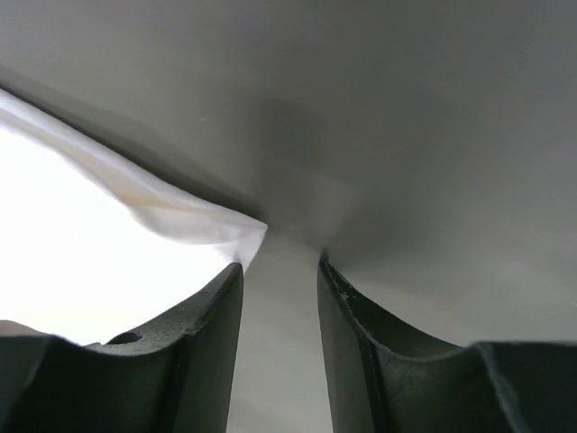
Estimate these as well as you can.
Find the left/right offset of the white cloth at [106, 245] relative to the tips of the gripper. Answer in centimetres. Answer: left by 8.0
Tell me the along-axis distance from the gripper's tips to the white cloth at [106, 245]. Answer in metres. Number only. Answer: 0.015
